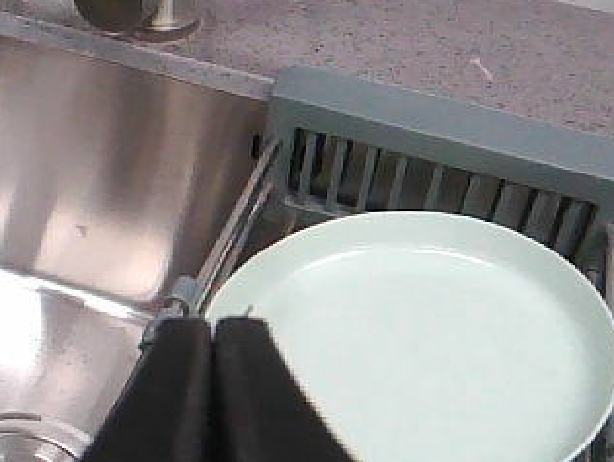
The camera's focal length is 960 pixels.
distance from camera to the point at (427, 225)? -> That's 509 millimeters.
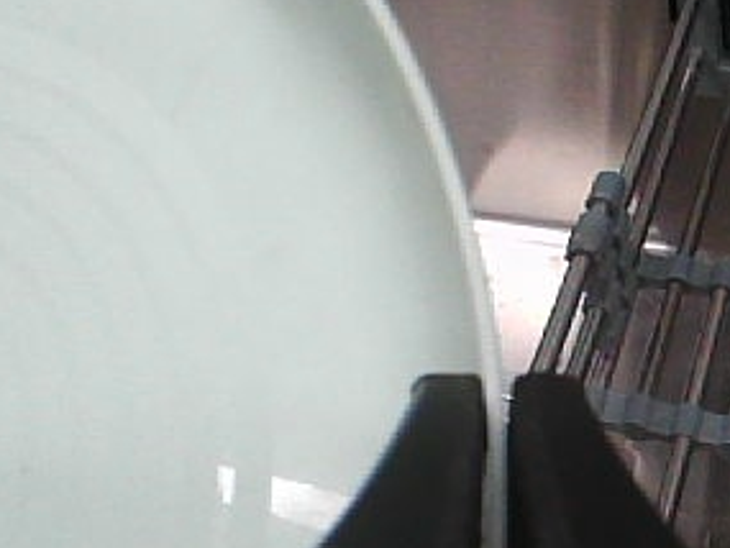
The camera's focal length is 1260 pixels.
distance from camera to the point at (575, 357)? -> That's 441 millimeters.
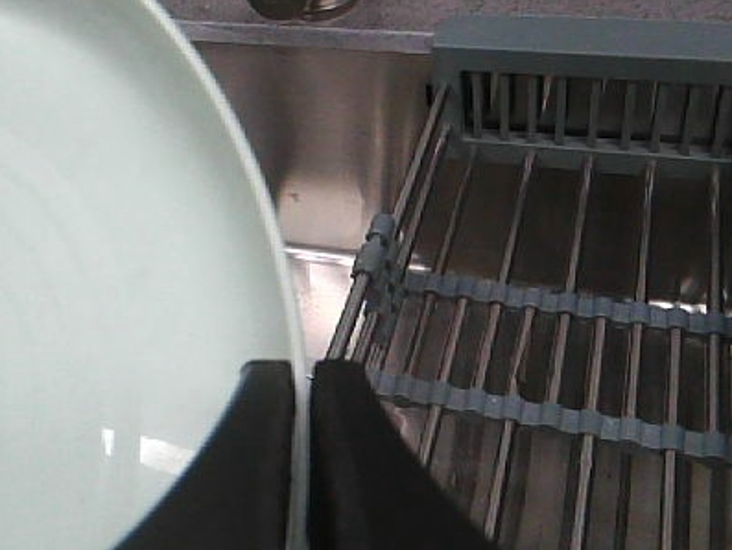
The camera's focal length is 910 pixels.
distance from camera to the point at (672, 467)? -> That's 424 millimeters.
